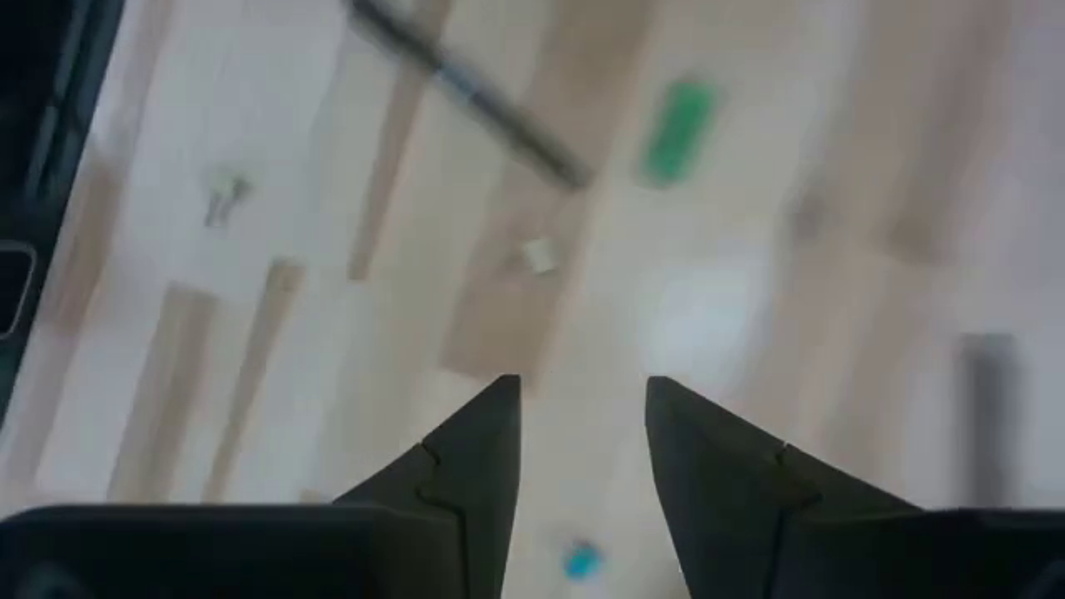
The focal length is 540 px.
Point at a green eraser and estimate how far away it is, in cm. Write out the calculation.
Position in the image: (693, 99)
Edge pixels: (661, 184), (698, 82)
Apparent size = sqrt((698 - 661)^2 + (184 - 82)^2) = 109 px
Physical size: about 5.0 cm
Depth = focal length * physical size / apparent size = 540 * 5.0 / 109 = 24.8 cm
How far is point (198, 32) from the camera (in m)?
0.247
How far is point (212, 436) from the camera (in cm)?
25.0
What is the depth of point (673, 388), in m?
0.099
